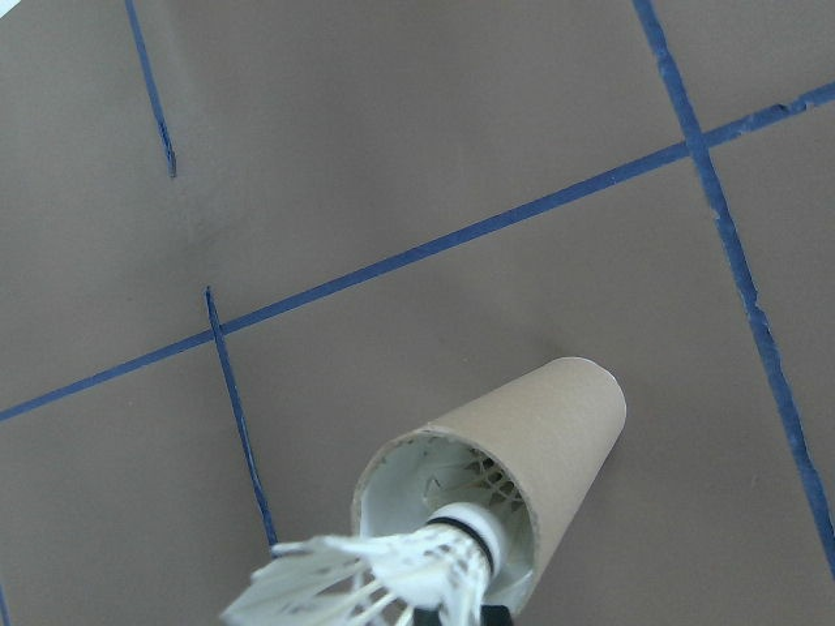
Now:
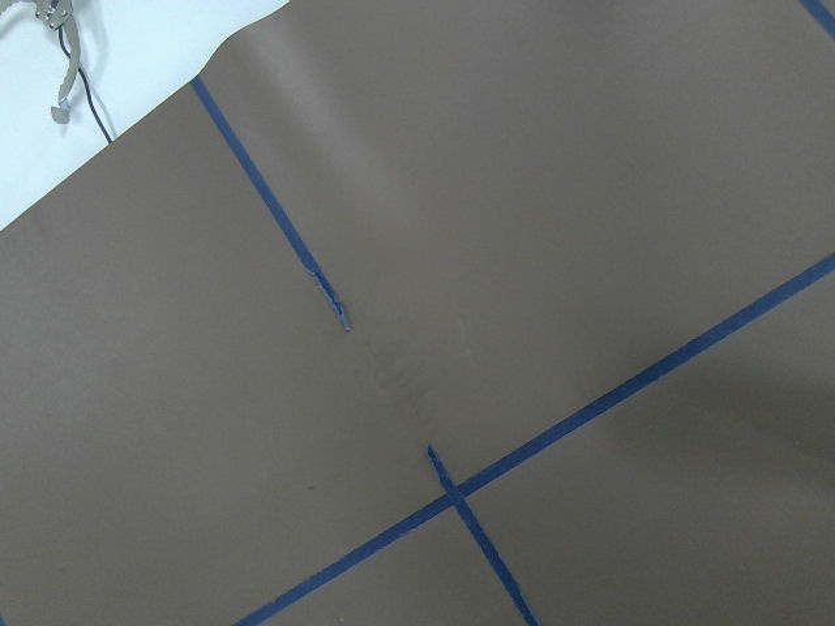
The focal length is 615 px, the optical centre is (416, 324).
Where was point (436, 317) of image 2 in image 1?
[235, 179]
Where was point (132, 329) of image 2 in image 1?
[36, 140]
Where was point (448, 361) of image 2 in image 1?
[235, 220]
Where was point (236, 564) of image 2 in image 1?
[72, 344]
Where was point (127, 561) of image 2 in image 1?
[9, 322]
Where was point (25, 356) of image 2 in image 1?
out of view
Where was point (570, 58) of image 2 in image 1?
out of view
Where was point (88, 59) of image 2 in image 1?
out of view
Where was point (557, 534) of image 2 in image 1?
[278, 382]
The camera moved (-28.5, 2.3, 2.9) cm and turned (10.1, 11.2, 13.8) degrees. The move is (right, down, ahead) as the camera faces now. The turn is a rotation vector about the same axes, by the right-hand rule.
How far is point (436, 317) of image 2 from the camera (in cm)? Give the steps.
Same point in image 1: (235, 179)
Lens distortion: small
Without the rotation = (235, 179) rotated by (-10.1, -11.2, -13.8) degrees = (82, 347)
Parallax in x = 82 - 436 = -354 px
Pixels from centre = 82 - 416 = -334 px
Depth = (focal length * move right - pixels from centre * move ahead) / parallax = (615 * (-28.5) - (-334) * 2.9) / (-354) = (-17527.5 - (-968.6)) / (-354) = -16558.9 / (-354) = 46.8 cm
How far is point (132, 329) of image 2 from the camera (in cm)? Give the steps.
Same point in image 1: (36, 140)
Lens distortion: small
Without the rotation = (36, 140) rotated by (-10.1, -11.2, -13.8) degrees = (-168, 355)
Parallax in x = -168 - 132 = -300 px
Pixels from centre = -168 - 416 = -584 px
Depth = (focal length * move right - pixels from centre * move ahead) / parallax = (615 * (-28.5) - (-584) * 2.9) / (-300) = (-17527.5 - (-1693.6)) / (-300) = -15833.9 / (-300) = 52.8 cm
